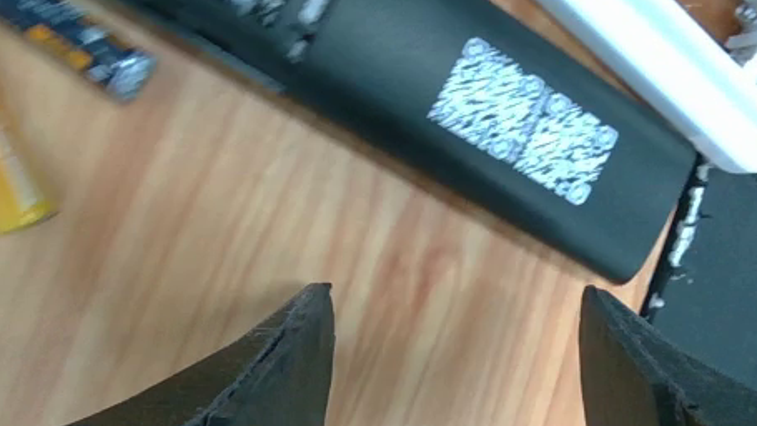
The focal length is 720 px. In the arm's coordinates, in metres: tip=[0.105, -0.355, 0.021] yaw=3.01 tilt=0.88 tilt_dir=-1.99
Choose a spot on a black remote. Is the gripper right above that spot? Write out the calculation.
Black remote: at (410, 62)
Going straight down, the gripper lands at: (432, 290)
Error right in the image ≈ -0.011 m
Error up in the image ≈ 0.048 m
Image right, in the arm's axes = (cos(yaw), sin(yaw)) = (cos(3.01), sin(3.01)) = (-0.991, 0.131)
Image up, in the arm's axes = (-sin(yaw), cos(yaw)) = (-0.131, -0.991)
Move = error right * image right + error up * image up = -0.011 * (-0.991, 0.131) + 0.048 * (-0.131, -0.991) = (0.005, -0.049) m
Goal = tip + move = (0.105, -0.355) + (0.005, -0.049) = (0.110, -0.404) m
Distance to move = sqrt(0.005^2 + (-0.049)^2) = 0.049 m
Lined up (within 0.02 m)? 0.049 >= 0.02, so no
